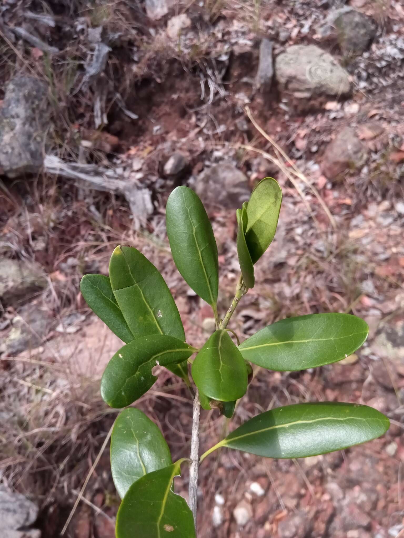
**Question:** How long do you think the gray rock near 310,72 is?
**Answer:** Roughly 19.9 cm

**Question:** 3 cm of clearance, enough for the fallen branch near 104,184? Yes or no?
**Answer:** No

**Question:** Checking: how far is the fallen branch near 104,184 from my camera right now?
**Answer:** Roughly 106.8 cm

